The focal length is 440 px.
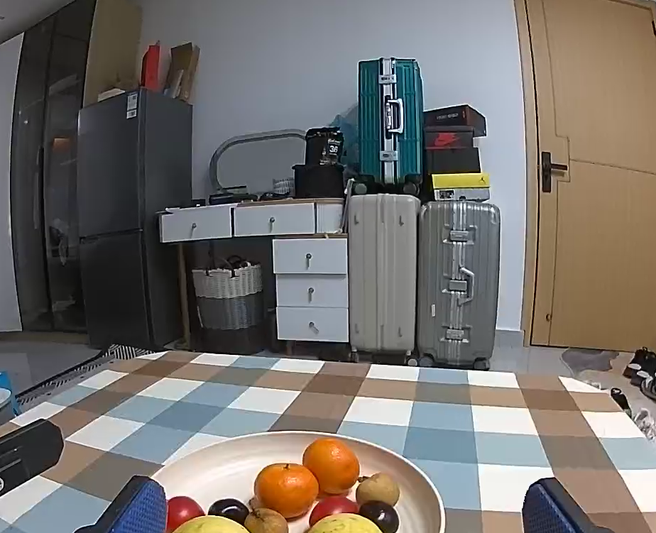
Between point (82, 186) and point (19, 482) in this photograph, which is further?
point (82, 186)

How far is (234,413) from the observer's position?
1.413 ft

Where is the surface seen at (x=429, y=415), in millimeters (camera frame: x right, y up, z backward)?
(104, -150, -419)

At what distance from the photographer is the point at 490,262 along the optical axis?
1.738 meters

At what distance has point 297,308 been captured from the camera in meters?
2.005

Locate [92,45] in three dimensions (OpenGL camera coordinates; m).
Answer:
(-1.458, 1.485, -2.227)

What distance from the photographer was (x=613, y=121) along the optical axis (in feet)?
6.343

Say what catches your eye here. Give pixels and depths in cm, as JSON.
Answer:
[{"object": "cream plate", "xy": [211, 473], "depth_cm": 29.2}]

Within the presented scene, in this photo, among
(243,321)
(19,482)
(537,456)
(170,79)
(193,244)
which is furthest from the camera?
(170,79)

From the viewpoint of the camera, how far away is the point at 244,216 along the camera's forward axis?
2.006 metres

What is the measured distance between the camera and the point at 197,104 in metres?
2.546

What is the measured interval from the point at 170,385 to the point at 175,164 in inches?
84.33

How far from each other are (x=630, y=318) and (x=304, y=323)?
1.786 meters

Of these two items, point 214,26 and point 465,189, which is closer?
point 465,189

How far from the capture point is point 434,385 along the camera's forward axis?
1.646 ft

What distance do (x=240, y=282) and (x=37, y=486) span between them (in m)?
1.796

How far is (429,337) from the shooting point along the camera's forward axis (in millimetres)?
1837

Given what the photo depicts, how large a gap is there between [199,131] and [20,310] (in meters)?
1.832
